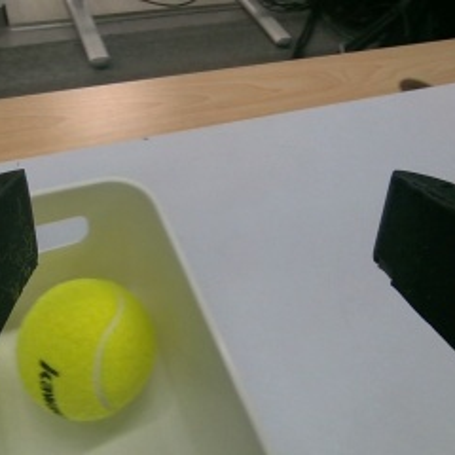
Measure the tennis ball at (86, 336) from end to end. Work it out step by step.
Actual size ≈ 6.3 cm
Endpoints: (86, 279), (86, 419)
Apparent size = 419 - 279 = 140 px
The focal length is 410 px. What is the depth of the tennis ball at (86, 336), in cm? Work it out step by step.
Depth = focal length · actual size / apparent size = 410 · 6.3 / 140 = 18.4 cm
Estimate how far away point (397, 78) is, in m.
0.485
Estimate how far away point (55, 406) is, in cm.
18.0
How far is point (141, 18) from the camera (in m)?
1.673
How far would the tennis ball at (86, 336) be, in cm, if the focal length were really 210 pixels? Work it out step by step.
Depth = focal length · actual size / apparent size = 210 · 6.3 / 140 = 9.4 cm
